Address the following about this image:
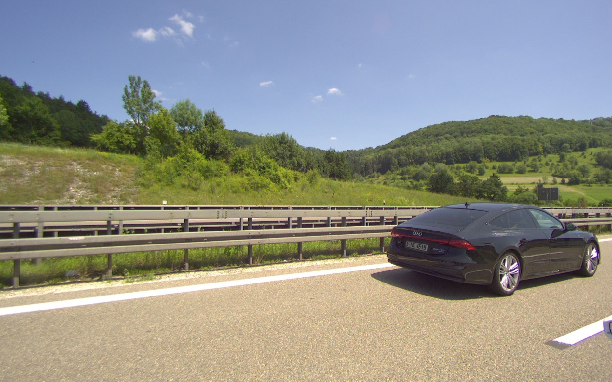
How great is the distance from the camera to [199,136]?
48620mm

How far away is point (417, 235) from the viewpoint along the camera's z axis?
5.01m

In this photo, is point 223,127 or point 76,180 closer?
point 76,180

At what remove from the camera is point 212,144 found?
49216 mm

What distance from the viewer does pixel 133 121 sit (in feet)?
162

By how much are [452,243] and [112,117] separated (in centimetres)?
5706

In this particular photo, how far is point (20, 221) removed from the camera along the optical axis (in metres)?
5.16

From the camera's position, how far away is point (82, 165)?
29.2 m

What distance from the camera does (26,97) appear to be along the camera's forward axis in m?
65.3

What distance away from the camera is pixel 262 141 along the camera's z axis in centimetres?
6281

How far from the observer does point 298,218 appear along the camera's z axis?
7841mm

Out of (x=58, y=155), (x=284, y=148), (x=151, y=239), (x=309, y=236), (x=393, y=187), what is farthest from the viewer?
(x=284, y=148)

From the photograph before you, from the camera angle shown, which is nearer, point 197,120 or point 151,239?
point 151,239

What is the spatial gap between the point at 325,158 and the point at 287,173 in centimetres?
3637

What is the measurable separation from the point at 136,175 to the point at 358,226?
27.2m

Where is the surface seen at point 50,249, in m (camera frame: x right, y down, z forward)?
(-4.06, 0.90, 5.12)

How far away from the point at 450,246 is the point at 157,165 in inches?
1177

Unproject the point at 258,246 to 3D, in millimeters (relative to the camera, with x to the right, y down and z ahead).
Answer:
(-1094, 1251, 7470)

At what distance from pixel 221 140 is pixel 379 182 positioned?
23965mm

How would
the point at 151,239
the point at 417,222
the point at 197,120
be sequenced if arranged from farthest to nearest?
1. the point at 197,120
2. the point at 151,239
3. the point at 417,222

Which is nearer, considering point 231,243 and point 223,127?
point 231,243

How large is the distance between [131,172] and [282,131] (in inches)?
1457

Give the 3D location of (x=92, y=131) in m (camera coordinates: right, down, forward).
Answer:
(-31.51, -8.39, 47.55)
